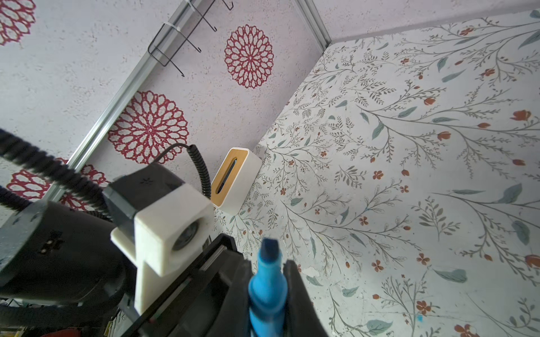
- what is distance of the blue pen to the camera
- It's about 2.5 inches away.
